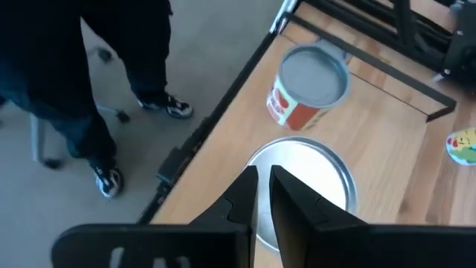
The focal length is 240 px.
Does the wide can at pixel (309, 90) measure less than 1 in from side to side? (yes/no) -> No
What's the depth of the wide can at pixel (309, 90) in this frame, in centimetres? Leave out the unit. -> 20.4
